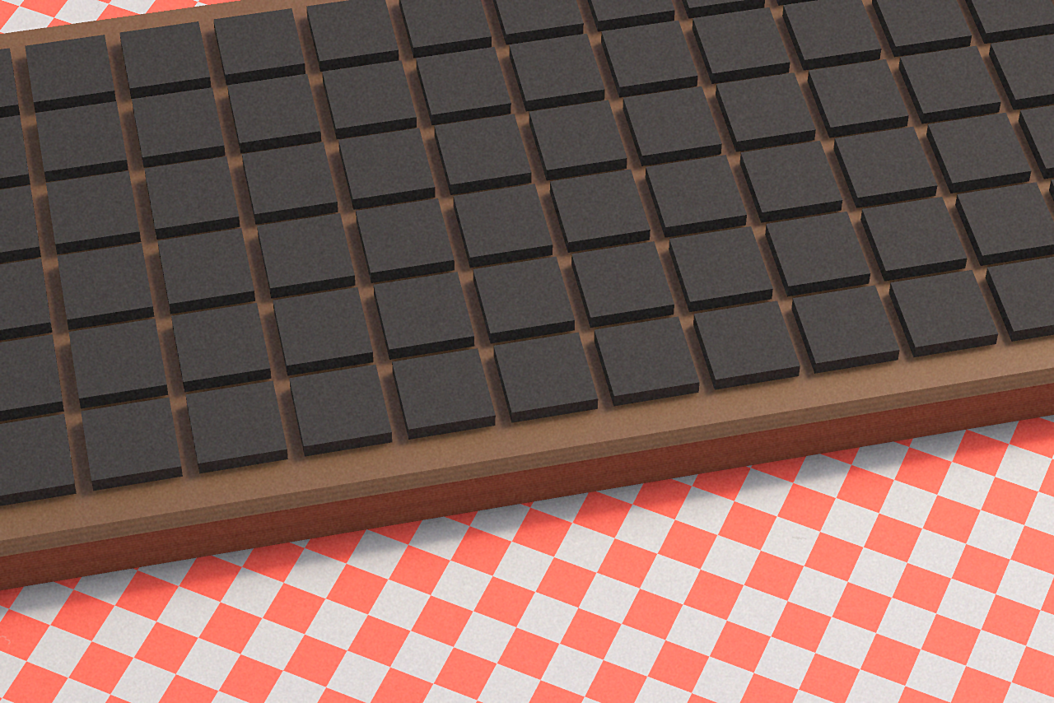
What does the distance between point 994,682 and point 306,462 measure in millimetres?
128

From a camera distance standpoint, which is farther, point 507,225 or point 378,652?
point 507,225

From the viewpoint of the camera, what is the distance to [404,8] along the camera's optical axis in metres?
0.603

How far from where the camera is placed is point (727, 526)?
0.542 meters

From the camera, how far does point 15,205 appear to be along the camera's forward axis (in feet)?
1.861

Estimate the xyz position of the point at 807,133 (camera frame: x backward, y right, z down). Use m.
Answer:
(-0.583, 0.055, -0.043)

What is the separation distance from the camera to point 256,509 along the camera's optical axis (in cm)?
52.8

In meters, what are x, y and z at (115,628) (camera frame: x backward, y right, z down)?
(-0.526, -0.073, 0.049)

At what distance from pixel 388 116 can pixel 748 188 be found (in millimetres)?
72

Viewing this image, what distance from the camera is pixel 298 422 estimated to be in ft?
1.757

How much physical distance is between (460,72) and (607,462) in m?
0.096

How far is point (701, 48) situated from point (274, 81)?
86 mm

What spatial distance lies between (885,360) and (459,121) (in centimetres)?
10.0

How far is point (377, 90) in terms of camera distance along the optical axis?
58.8cm

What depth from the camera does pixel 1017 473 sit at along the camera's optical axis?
0.551 m

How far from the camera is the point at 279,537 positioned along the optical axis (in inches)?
21.05

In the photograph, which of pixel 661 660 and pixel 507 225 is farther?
pixel 507 225

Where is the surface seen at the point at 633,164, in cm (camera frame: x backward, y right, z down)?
(-58.0, 2.1, -3.7)

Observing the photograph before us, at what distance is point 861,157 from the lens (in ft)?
1.896

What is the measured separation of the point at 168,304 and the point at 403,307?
44 mm
